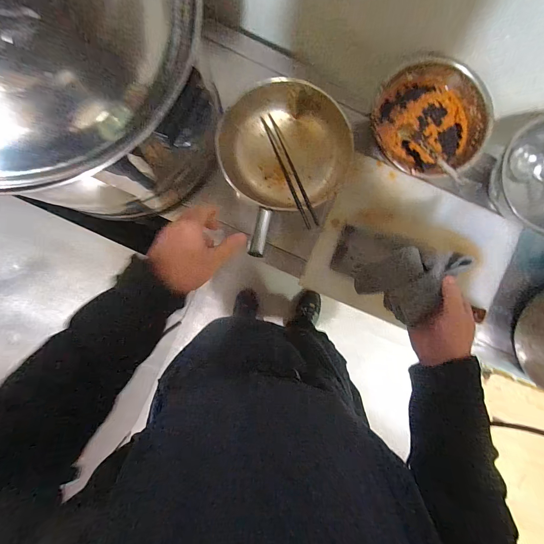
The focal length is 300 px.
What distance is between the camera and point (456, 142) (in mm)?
550

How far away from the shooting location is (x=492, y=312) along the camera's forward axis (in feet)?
2.015

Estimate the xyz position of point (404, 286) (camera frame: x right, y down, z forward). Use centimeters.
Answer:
(19.8, 2.2, 44.3)

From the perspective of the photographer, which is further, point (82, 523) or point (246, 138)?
point (246, 138)

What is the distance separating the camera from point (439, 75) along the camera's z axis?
0.519m

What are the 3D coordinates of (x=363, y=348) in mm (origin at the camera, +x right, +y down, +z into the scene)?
(483, 401, 1582)

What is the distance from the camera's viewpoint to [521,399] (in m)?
1.561

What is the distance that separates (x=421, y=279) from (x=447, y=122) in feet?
1.110

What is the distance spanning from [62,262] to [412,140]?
82.1 centimetres

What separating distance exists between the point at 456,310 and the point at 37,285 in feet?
2.856

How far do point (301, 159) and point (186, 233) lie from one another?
1.075 feet

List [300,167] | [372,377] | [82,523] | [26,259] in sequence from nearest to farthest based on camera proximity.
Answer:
[82,523] → [300,167] → [26,259] → [372,377]

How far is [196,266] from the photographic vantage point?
35.3 cm

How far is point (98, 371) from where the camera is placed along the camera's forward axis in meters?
0.354

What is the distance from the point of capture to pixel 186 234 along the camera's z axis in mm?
365

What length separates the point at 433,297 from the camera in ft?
1.371

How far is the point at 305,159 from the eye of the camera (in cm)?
58.7

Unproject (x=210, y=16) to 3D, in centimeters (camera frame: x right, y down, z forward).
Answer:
(-11.2, -46.6, 53.5)

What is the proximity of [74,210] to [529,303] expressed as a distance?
0.922 meters

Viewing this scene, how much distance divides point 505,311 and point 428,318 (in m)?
0.324

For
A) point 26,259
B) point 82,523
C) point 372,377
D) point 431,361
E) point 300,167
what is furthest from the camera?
point 372,377

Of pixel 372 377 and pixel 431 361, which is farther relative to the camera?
pixel 372 377
